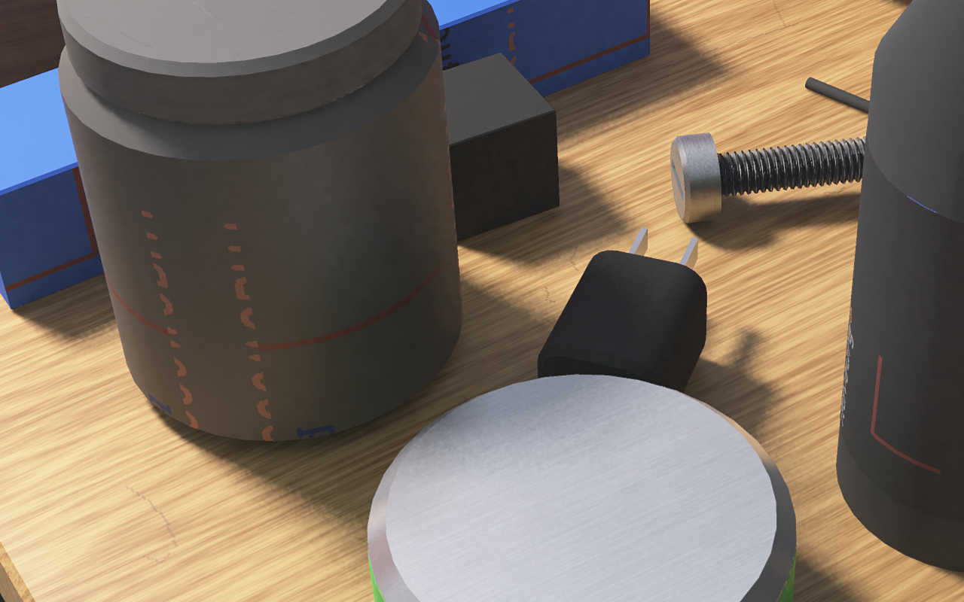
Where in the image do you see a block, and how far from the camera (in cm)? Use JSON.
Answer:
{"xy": [498, 146], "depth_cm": 48.3}

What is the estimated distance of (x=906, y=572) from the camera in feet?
1.32

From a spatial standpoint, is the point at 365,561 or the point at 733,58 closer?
the point at 365,561

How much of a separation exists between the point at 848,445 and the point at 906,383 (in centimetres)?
3.5

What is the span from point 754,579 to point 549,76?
21.8 cm

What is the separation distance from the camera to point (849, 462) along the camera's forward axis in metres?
0.41

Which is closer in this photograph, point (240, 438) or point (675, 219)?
point (240, 438)

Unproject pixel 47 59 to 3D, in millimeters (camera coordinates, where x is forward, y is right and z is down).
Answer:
(527, -121, -67)

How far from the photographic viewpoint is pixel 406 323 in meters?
0.43

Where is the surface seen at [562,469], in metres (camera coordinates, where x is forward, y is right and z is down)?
(0.383, 0.016, 0.034)

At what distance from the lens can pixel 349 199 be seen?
1.304ft

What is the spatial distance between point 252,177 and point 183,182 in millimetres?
15

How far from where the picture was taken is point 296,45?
1.237 feet

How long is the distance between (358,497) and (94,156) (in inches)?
3.80

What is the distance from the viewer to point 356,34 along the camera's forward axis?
1.251 feet

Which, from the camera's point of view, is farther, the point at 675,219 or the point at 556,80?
the point at 556,80

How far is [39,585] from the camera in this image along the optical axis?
41.4 centimetres

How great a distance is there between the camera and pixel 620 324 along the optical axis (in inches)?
16.68

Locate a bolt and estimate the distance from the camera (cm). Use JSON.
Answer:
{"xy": [754, 171], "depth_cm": 48.8}
